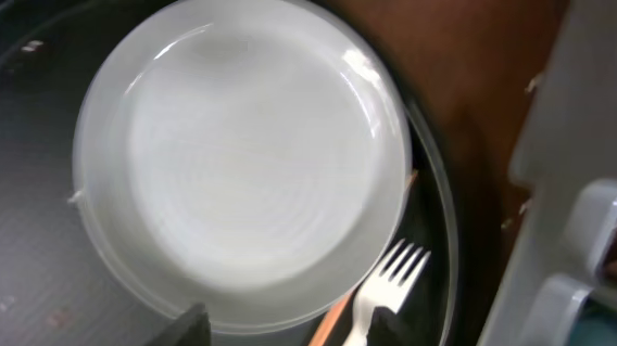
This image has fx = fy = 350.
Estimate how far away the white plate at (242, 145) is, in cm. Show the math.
Physical span ≈ 19.7 cm
Edges: (74, 166), (410, 166)
Apparent span = 410 - 74 = 336 px
Distance from the camera = focal length × physical span / apparent span = 350 × 19.7 / 336 = 20.5 cm
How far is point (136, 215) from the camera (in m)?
0.222
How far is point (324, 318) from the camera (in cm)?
21.5
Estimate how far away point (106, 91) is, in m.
0.210
